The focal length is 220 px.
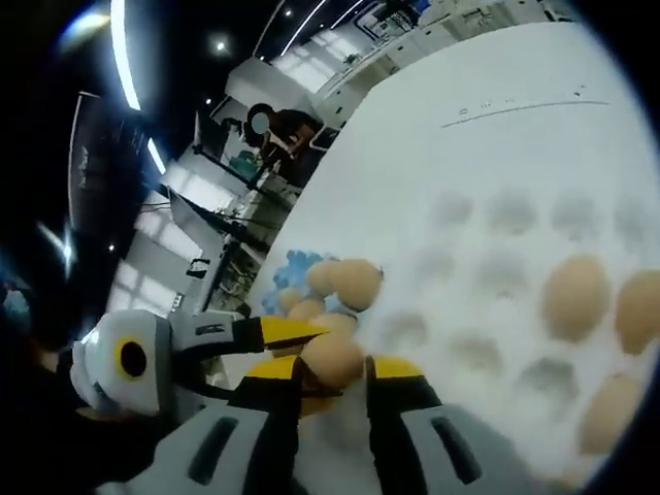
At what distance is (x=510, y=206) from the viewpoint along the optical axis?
0.11m

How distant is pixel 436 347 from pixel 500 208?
0.11 meters

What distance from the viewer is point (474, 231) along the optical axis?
0.13 m

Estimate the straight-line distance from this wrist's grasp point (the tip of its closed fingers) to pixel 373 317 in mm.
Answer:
44

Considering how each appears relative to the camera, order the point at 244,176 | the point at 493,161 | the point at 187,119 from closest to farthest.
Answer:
the point at 493,161, the point at 244,176, the point at 187,119

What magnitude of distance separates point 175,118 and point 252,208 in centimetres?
328.0

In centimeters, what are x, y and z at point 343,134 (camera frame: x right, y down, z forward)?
(3.3, -40.5, 65.0)

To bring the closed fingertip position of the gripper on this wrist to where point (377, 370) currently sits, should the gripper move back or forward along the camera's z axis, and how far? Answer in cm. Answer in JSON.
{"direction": "back", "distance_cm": 3.9}

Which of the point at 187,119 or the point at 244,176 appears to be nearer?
the point at 244,176

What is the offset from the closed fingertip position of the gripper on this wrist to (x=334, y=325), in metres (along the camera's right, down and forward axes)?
(-0.011, 0.004, 0.049)

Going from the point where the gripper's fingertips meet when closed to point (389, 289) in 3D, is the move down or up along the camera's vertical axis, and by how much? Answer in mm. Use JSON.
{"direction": "up", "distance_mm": 28}

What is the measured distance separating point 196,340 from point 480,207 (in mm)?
236

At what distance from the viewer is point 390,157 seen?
33.7 centimetres

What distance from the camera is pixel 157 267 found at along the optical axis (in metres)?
3.16

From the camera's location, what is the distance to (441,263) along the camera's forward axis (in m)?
0.14

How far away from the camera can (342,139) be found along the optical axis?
0.62 m

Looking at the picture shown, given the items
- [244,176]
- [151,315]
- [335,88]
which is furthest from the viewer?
[335,88]

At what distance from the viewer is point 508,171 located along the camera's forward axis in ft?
0.49

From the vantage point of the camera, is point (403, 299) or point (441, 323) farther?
point (403, 299)

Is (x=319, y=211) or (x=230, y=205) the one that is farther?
(x=230, y=205)

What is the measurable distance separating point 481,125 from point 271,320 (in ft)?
1.07

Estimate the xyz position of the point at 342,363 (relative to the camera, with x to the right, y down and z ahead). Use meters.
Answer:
(0.005, 0.066, 0.120)

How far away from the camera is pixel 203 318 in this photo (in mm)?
140

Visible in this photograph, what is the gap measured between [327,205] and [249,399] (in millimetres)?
408

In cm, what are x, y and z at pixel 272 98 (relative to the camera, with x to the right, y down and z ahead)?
(-121.2, -309.6, 335.6)

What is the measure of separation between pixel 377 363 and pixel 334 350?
0.04m

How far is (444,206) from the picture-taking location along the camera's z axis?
16.3cm
